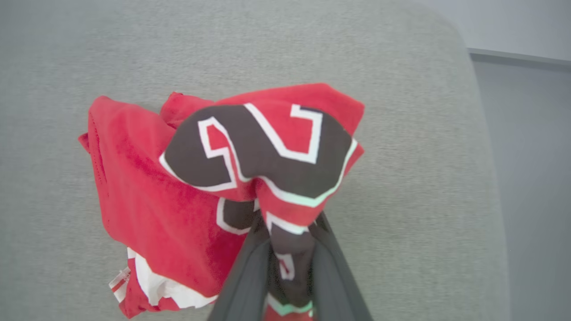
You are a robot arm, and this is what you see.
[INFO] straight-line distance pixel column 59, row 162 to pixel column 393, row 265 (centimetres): 32.6
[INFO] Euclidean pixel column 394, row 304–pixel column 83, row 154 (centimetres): 31.6
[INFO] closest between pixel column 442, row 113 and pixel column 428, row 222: pixel column 428, row 222
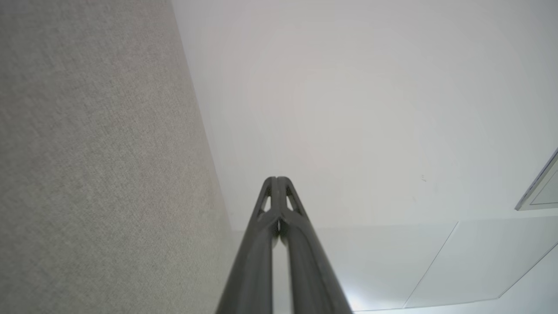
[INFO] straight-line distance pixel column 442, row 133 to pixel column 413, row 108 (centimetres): 11.0
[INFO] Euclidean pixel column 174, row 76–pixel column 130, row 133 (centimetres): 14.1
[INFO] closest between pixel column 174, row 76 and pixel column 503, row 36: pixel column 174, row 76
